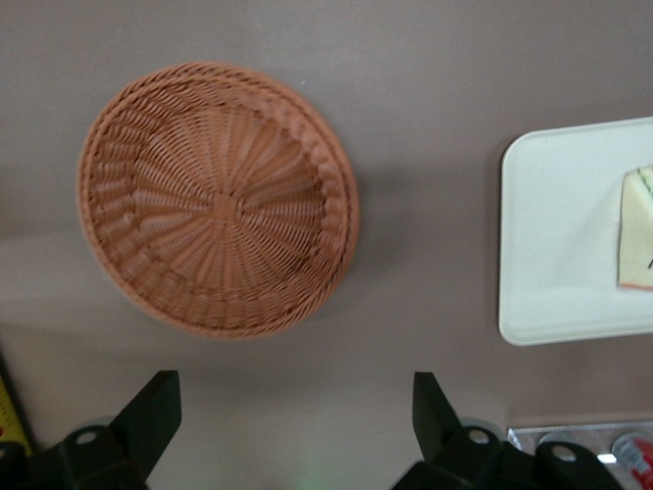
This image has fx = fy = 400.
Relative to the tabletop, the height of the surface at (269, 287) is 2 cm.
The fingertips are 32 cm off the tabletop.
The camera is 45 cm above the tabletop.
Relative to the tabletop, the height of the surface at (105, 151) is 4 cm.
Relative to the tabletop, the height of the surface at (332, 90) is 0 cm.
